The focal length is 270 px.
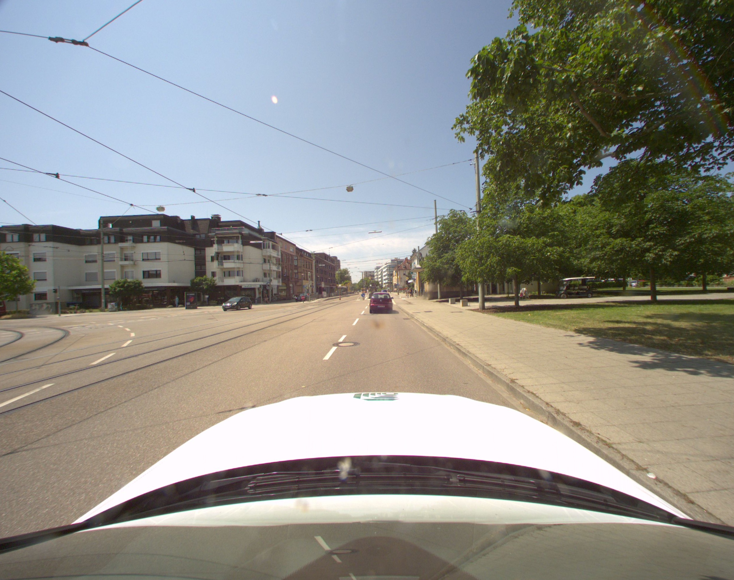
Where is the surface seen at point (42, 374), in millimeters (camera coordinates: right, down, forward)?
(-7319, 1878, 6089)

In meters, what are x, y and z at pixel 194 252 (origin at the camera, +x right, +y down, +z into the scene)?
(-27.34, -5.44, 42.24)

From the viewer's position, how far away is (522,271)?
16737 mm

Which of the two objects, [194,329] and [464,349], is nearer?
[464,349]

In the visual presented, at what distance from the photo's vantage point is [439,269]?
28.4 meters

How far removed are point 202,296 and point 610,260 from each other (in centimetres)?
5464

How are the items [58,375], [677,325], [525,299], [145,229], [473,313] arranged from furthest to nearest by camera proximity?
1. [145,229]
2. [525,299]
3. [473,313]
4. [677,325]
5. [58,375]

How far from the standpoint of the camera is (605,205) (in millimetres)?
10224

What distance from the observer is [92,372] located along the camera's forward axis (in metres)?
6.09

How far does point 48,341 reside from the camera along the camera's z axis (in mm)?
11310

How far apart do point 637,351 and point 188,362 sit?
958 centimetres

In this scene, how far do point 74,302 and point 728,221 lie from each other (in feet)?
228

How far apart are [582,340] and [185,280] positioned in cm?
5402

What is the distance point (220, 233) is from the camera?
47033 millimetres

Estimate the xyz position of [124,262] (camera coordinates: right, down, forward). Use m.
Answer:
(-37.73, -3.83, 41.86)

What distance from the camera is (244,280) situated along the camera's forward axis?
48.0 metres

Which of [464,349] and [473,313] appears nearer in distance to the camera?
[464,349]

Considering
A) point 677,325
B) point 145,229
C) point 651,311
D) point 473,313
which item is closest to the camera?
point 677,325

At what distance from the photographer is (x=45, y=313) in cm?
3511

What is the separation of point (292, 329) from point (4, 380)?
7.80m

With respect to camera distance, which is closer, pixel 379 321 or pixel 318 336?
pixel 318 336

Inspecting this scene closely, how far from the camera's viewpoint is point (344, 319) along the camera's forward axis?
15437 millimetres

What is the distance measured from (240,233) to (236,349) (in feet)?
148
